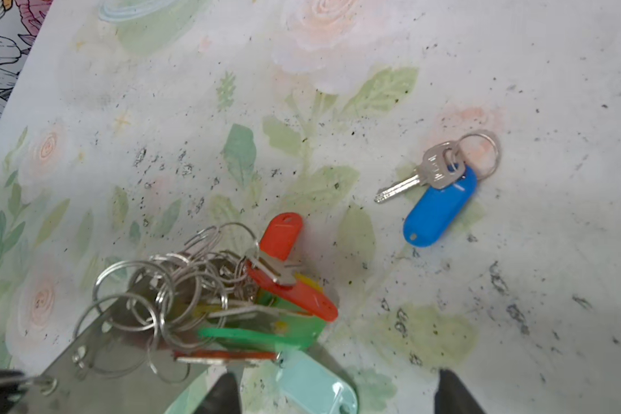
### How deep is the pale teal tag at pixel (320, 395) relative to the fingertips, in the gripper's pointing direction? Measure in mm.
70

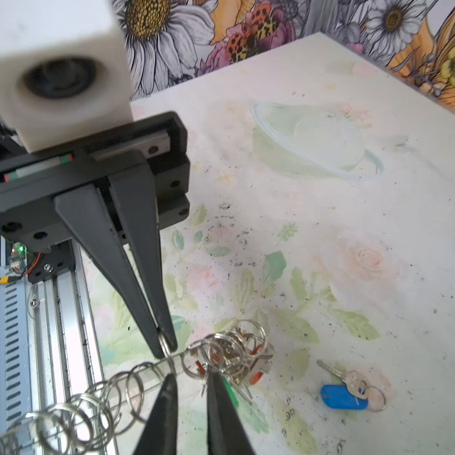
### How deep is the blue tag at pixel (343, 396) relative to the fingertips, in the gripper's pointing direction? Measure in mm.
112

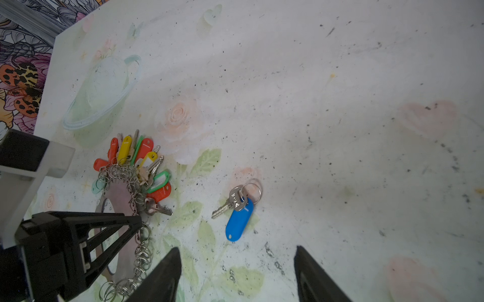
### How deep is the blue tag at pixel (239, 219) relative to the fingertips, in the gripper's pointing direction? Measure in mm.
79

